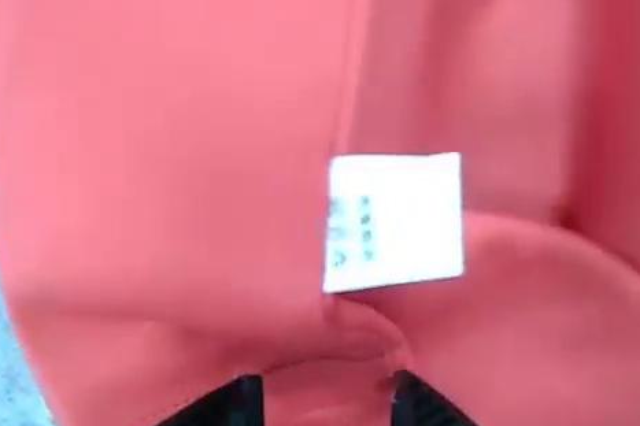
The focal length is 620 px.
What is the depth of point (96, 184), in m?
0.12
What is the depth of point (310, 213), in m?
0.12
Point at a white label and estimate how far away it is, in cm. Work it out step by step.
Pixel: (394, 222)
Endpoints: (326, 224), (462, 221)
Size in the image = sqrt((462 - 326)^2 + (224 - 221)^2) = 136 px
Physical size ≈ 2.6 cm
Depth = focal length * physical size / size in the image = 620 * 2.6 / 136 = 11.9 cm
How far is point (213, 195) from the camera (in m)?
0.12
